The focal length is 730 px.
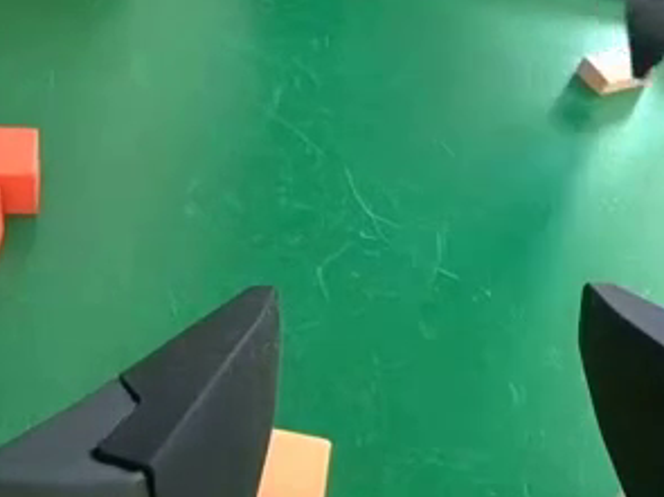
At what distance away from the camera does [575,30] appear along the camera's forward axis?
0.589 m

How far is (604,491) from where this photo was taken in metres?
0.339

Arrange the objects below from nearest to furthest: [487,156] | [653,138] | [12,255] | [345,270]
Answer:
[12,255]
[345,270]
[487,156]
[653,138]

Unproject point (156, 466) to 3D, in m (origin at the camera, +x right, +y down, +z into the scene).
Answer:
(-0.014, 0.018, 0.062)

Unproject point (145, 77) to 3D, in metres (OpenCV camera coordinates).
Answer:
(-0.107, -0.099, 0.425)

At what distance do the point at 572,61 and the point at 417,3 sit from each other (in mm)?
131

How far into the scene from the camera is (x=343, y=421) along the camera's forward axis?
327 mm

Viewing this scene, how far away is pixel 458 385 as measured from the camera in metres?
0.353

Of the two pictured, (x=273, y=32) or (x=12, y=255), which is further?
(x=273, y=32)

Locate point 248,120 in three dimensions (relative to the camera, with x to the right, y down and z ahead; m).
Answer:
(-0.048, -0.075, 0.426)

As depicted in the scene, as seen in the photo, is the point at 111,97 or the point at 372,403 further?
the point at 111,97

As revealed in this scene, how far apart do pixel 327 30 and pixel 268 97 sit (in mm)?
90

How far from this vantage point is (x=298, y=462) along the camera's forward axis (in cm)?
28.0

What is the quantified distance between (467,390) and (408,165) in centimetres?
14.6

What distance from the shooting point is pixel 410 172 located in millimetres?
435

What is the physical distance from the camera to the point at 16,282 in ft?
1.076

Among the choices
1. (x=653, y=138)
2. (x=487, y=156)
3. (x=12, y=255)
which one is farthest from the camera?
(x=653, y=138)

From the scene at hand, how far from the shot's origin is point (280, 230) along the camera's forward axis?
38.2cm

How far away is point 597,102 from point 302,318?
0.314 metres

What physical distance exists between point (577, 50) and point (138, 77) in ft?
1.145

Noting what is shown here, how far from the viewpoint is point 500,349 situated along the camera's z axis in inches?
14.66

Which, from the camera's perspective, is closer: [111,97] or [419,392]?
[419,392]

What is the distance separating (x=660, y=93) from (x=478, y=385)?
1.128 feet
